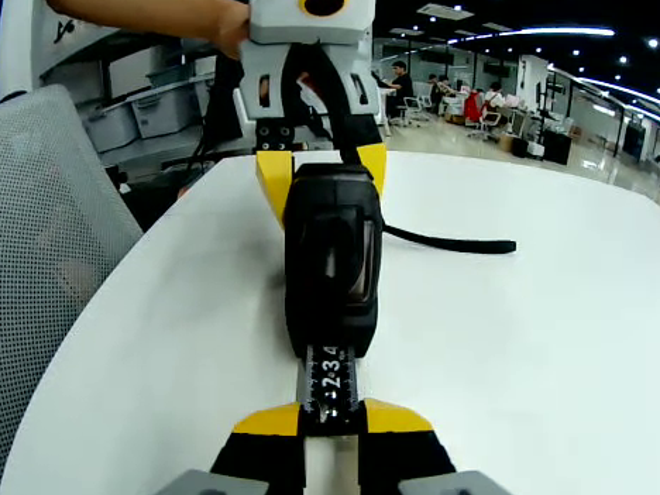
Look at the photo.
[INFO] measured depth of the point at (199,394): 12.9 centimetres
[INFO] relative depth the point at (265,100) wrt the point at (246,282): -4.1 centimetres
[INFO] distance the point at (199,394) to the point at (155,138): 145.8 centimetres
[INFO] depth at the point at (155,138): 120.3 centimetres
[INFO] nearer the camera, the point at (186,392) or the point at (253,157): the point at (186,392)
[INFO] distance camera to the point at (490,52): 447.6 centimetres
